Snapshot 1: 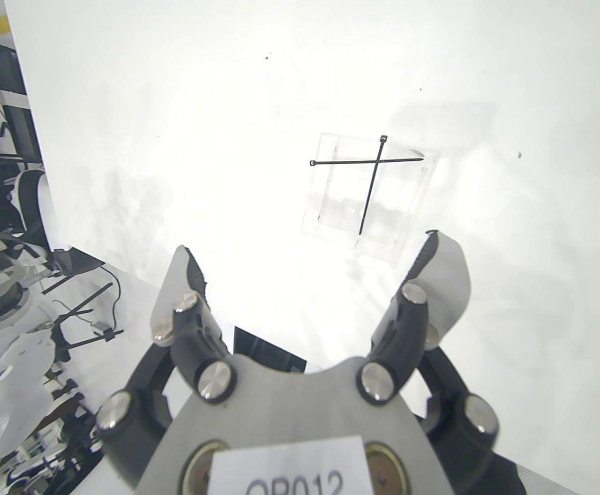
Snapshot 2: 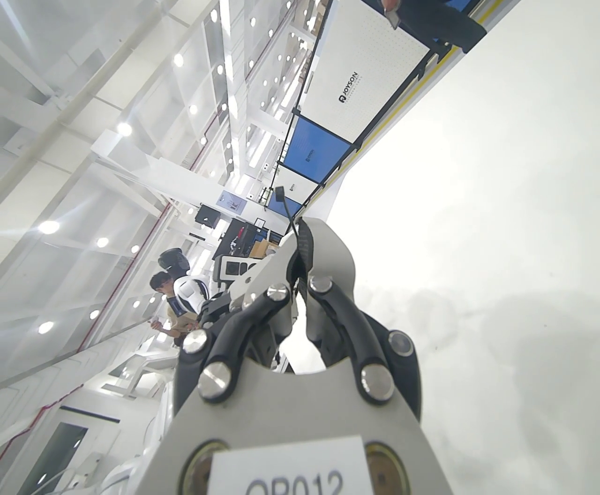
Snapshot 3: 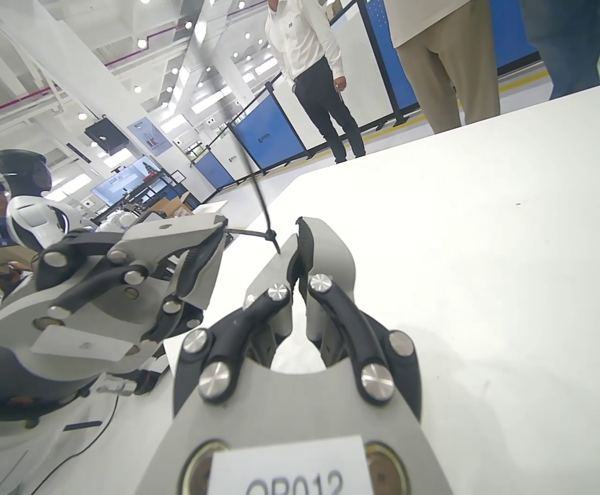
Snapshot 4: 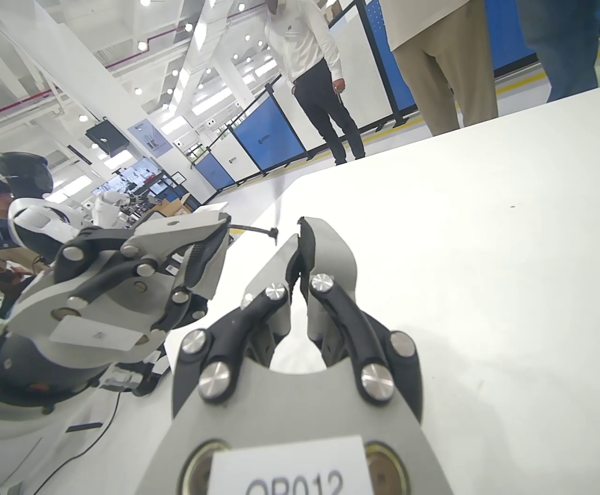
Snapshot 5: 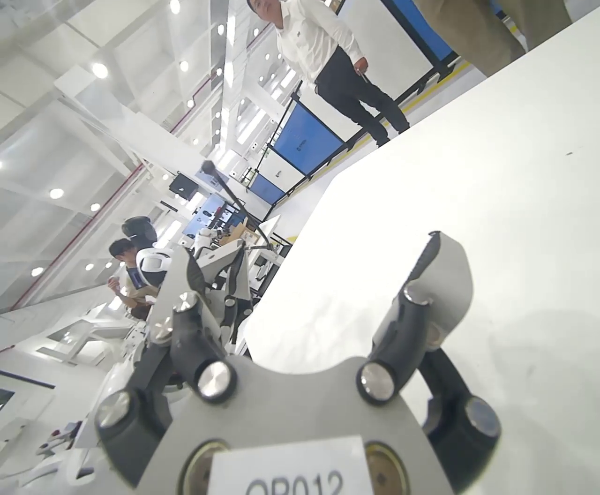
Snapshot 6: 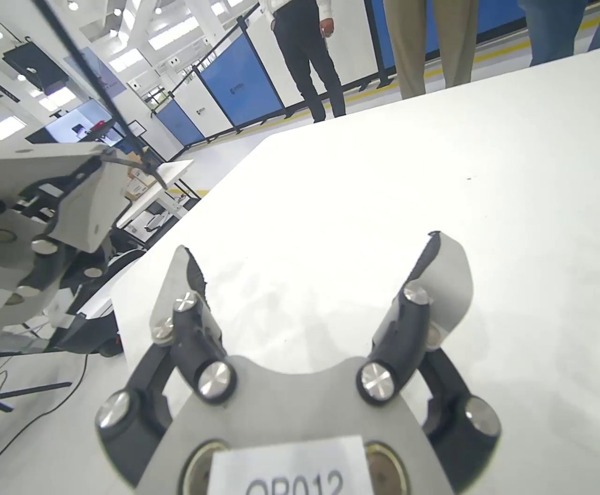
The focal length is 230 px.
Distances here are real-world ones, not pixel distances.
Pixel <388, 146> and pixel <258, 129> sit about 327.5 centimeters from each other.
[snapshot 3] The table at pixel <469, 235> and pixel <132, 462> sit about 185.7 centimeters from each other.
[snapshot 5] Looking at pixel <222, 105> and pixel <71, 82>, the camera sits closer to pixel <71, 82>.
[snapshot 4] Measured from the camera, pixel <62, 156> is 415.1 centimeters away.
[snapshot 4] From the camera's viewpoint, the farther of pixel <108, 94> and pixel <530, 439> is pixel <108, 94>.
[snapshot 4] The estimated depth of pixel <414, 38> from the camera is 89.0 centimeters.
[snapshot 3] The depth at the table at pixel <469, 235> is 22.2 centimeters.
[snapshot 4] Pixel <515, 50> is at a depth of 160.2 centimeters.
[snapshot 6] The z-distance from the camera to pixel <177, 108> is 391.0 centimeters.
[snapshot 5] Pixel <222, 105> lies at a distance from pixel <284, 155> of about 270.9 centimeters.
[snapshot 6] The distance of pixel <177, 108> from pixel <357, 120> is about 478.6 centimeters.
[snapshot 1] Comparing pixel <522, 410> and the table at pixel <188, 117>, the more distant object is the table at pixel <188, 117>.
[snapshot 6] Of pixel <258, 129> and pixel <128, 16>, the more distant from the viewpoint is pixel <128, 16>.
